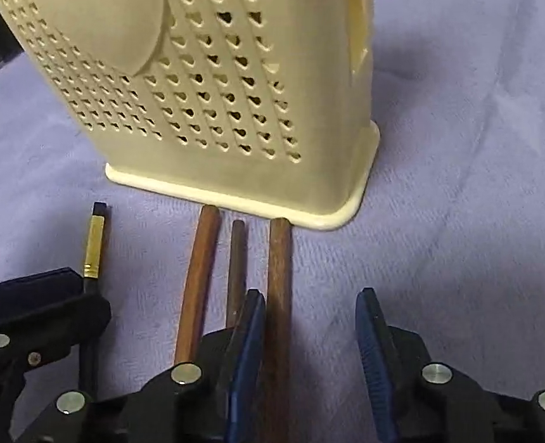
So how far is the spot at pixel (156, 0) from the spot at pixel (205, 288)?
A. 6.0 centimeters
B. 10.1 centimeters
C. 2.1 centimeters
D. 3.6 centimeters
B
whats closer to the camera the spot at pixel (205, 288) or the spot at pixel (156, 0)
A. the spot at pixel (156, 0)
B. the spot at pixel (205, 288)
A
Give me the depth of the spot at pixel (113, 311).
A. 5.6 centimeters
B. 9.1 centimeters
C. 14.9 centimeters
C
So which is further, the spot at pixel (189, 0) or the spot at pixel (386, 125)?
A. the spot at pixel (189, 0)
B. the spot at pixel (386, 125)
B
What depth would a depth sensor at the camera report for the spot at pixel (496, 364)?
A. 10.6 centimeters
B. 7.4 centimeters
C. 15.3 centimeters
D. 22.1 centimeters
A
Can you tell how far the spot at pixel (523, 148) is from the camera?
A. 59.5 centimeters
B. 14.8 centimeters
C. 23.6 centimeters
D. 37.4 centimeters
B
